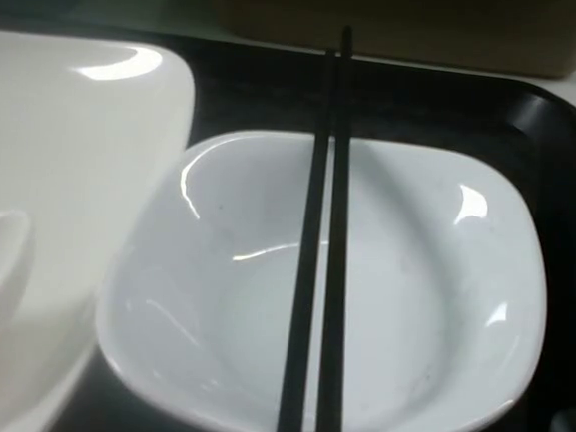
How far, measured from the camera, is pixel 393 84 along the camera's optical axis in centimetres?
36.8

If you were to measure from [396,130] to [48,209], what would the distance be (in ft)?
0.434

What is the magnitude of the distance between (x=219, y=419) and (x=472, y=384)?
63 mm

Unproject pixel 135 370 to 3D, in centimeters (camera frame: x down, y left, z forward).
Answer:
(3.8, 3.7, 22.2)

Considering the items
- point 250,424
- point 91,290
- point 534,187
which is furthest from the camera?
point 534,187

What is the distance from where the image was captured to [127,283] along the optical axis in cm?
24.8

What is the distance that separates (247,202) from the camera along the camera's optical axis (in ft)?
0.950

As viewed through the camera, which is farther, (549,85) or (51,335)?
(549,85)

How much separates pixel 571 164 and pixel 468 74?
10.3 cm

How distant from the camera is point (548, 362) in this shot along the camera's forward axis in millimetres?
261

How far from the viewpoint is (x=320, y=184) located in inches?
11.45

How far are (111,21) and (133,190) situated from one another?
0.501 ft

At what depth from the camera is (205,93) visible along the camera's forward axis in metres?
0.371

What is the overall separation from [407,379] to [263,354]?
0.042 meters

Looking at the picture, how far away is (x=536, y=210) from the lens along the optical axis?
317mm

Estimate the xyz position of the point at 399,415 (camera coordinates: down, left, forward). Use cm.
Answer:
(5.2, -2.9, 23.1)

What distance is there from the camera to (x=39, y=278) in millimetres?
277

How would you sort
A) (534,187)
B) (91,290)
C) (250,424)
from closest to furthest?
1. (250,424)
2. (91,290)
3. (534,187)

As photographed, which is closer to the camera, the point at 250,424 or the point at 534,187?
the point at 250,424

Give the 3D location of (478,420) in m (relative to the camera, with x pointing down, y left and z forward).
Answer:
(0.047, -0.044, 0.205)

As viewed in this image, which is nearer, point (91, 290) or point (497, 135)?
point (91, 290)

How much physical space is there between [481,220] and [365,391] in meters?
0.063

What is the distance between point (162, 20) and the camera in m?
0.425
